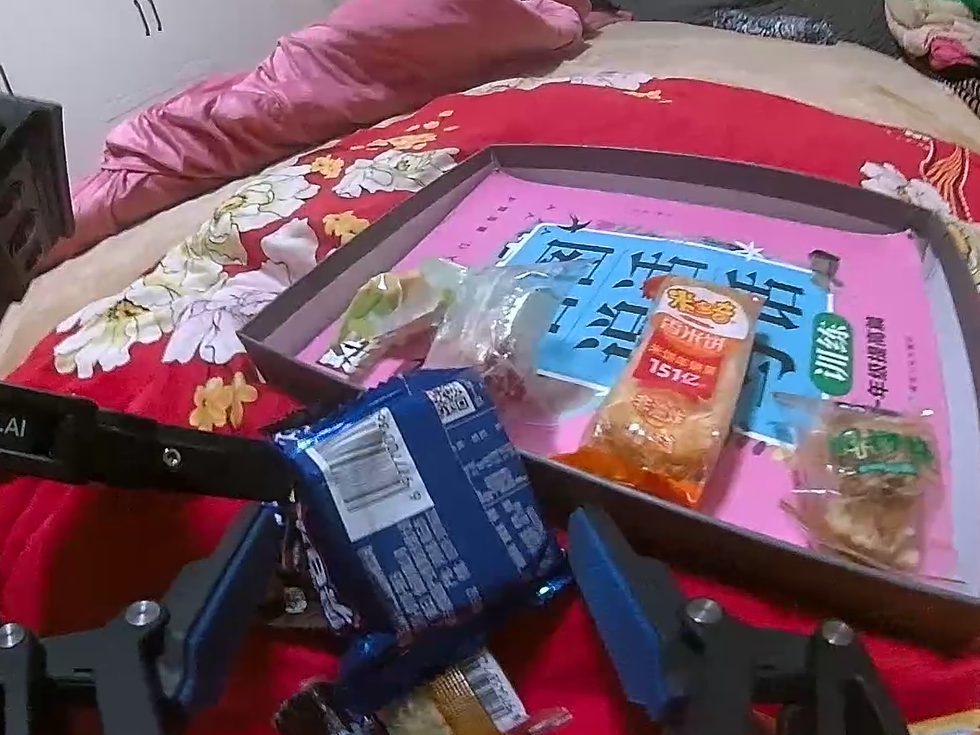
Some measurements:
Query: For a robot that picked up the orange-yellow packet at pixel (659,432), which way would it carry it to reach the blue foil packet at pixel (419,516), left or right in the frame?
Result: left
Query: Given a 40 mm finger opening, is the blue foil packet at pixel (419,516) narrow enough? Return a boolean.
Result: false
